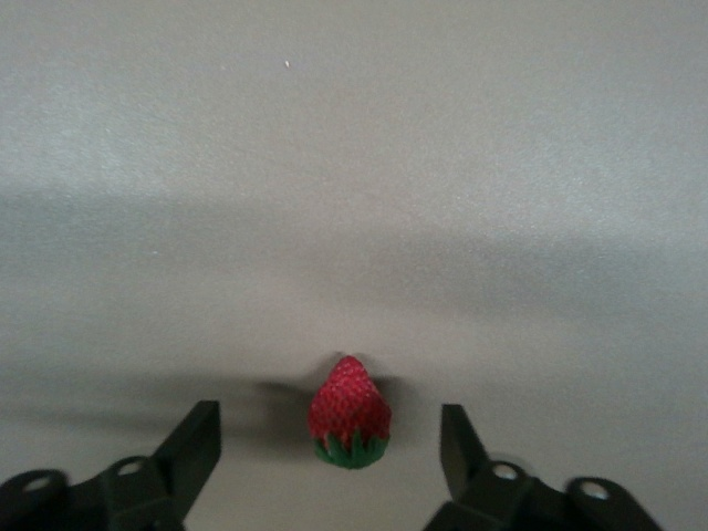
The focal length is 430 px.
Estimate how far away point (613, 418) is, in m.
0.18
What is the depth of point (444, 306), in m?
0.17
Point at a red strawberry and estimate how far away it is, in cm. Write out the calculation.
Pixel: (350, 414)
Endpoints: (324, 384), (372, 461)
Apparent size = sqrt((372 - 324)^2 + (461 - 384)^2) = 91 px
Real size: about 3.2 cm
Depth = focal length * real size / apparent size = 430 * 3.2 / 91 = 15.1 cm
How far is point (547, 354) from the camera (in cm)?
17.6
